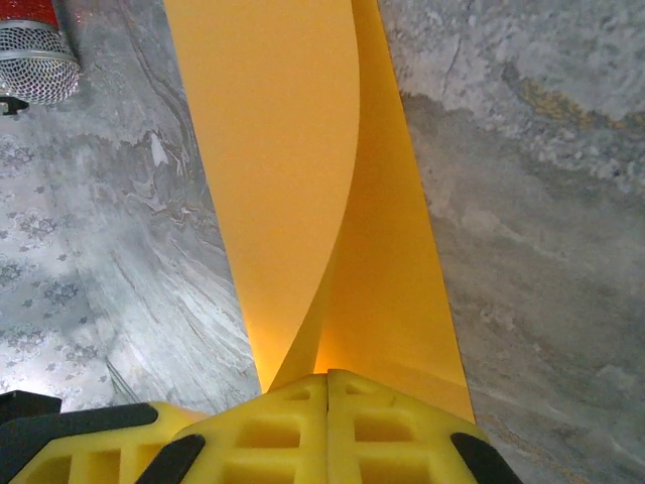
Operator: between point [416, 412] and point [199, 254] which is further from camera
Robot: In this photo, of point [416, 412] and point [199, 254], the more distant one is point [199, 254].
Operator: between point [423, 344] and point [297, 458] which is further from camera
Robot: In this photo, of point [423, 344] and point [297, 458], the more distant one is point [423, 344].
Operator: between point [11, 118] and point [468, 372] which is further from camera
Robot: In this photo, of point [11, 118] and point [468, 372], the more distant one is point [11, 118].
Operator: what depth is point [356, 90] at
(Unit: mm)
Robot: Judging by eye, point [356, 90] is 94 mm from the camera.
Operator: Quick check: how far is point [297, 458] from point [416, 412] (mm)?
Robot: In the real scene, point [297, 458] and point [416, 412] are separated by 24 mm, point to point.
Operator: what's the real distance point [423, 344] to point [11, 118]
(Unit: mm)
Robot: The distance separating point [423, 344] and point [11, 118] is roughly 741 mm.
